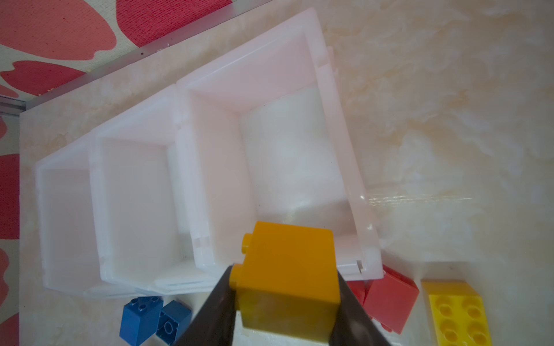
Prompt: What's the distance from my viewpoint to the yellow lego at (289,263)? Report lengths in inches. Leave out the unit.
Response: 3.0

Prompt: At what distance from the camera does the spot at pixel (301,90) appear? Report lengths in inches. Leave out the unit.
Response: 8.0

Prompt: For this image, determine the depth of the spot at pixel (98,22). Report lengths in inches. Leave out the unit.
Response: 10.5

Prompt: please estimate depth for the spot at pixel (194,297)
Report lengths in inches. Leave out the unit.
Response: 9.7

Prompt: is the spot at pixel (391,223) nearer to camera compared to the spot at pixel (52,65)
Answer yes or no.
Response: Yes.

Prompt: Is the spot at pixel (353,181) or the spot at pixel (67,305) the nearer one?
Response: spot at pixel (353,181)

